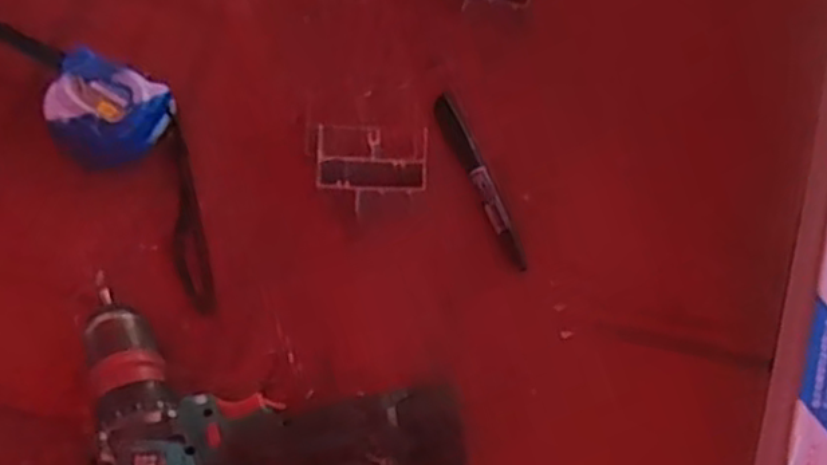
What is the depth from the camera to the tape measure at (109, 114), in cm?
60.5
